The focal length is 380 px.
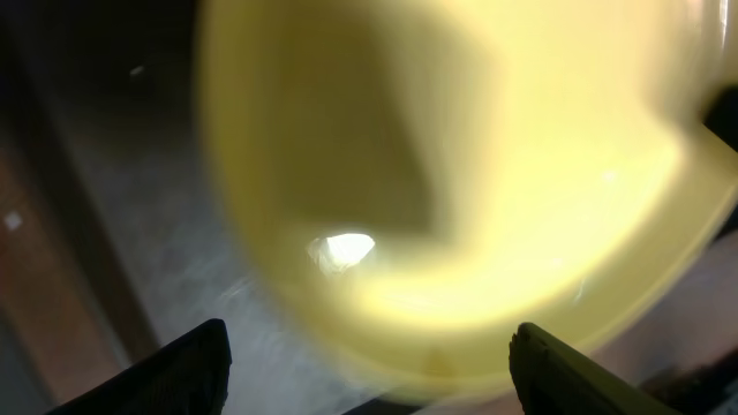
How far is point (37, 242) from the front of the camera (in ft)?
0.508

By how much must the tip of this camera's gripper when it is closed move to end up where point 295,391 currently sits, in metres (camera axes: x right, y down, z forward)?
(-0.042, 0.071, 0.117)

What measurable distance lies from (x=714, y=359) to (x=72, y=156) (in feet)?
1.910

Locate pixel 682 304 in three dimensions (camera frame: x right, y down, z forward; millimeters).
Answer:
(299, 93, 357)

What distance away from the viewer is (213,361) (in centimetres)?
8.7

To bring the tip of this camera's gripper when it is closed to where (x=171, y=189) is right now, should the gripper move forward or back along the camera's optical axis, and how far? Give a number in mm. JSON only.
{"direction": "forward", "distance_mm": 75}

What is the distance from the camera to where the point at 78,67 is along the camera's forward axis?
14.9cm

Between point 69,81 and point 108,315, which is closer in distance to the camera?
point 69,81

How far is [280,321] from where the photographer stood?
0.203 meters

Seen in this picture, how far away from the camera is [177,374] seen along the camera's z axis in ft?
0.231

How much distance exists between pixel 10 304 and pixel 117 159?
0.074 meters

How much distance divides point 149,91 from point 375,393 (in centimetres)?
20.9

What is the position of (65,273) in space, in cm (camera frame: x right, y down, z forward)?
(-13.3, 2.9, 16.1)

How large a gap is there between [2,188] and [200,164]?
73 mm

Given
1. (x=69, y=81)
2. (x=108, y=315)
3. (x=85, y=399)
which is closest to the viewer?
(x=85, y=399)

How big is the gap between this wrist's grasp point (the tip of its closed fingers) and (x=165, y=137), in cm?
13.2

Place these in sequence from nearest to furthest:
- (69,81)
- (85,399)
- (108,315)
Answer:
(85,399)
(69,81)
(108,315)

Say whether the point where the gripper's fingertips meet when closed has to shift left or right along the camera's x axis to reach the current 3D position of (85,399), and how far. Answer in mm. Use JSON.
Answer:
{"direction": "left", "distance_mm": 43}

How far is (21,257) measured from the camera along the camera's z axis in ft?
0.505

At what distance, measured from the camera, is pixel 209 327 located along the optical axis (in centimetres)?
8.6

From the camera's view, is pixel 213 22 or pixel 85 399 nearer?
pixel 85 399

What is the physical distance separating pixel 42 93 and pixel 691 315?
521 mm

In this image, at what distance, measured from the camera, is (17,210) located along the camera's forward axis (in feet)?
0.493

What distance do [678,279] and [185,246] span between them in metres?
0.415

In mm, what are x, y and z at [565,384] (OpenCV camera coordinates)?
(37, 33, 70)

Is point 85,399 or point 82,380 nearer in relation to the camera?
point 85,399

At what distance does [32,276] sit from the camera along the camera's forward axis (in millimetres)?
157
